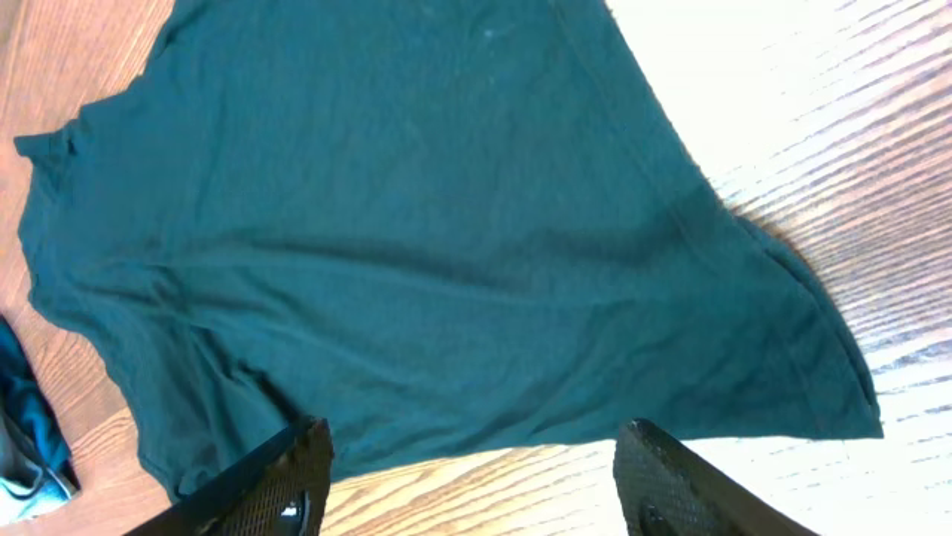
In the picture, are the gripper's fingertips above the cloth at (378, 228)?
No.
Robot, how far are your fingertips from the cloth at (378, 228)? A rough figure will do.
The cloth at (378, 228) is 23cm away.
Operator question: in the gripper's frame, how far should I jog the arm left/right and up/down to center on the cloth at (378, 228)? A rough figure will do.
Shift 6cm to the left and 4cm down.
